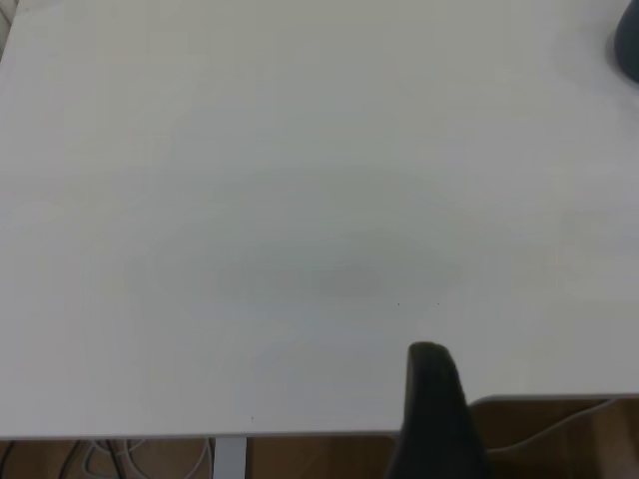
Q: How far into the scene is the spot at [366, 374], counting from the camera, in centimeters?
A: approximately 47.0 cm
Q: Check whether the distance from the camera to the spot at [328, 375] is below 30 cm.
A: nope
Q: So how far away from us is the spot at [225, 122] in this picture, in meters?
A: approximately 0.575 m
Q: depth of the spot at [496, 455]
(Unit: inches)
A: approximately 47.1 in
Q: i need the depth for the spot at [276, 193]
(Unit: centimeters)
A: approximately 54.1 cm
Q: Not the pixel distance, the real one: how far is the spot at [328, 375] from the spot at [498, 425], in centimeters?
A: approximately 86.1 cm
